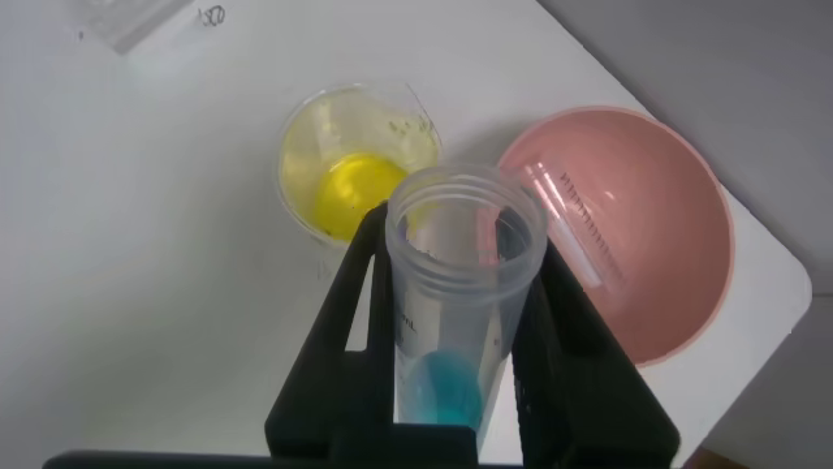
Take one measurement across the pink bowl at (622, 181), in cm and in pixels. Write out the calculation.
True span ≈ 14.5 cm
Opposite edges: (566, 111), (708, 320)
Span in the image = √((708 − 566)² + (320 − 111)²) = 253 px
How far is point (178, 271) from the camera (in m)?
0.283
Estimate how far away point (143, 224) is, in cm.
28.4
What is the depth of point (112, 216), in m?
0.283
